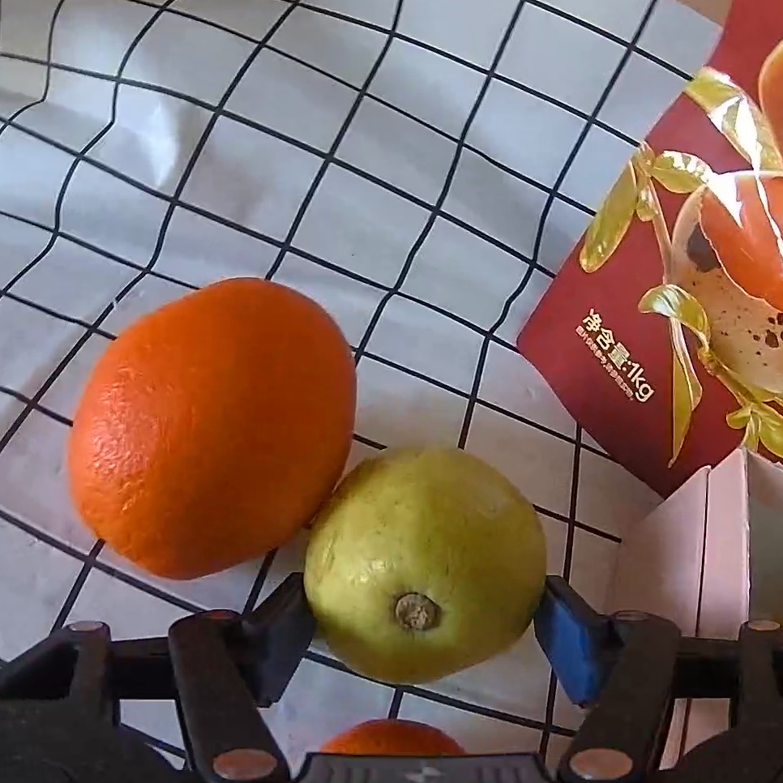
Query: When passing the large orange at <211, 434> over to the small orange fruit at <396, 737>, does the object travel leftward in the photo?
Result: No
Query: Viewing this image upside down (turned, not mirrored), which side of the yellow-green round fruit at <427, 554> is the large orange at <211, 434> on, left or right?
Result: Right
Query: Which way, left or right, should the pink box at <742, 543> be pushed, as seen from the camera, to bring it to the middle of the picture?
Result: Left
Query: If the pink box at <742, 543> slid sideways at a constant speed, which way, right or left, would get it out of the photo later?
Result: Left
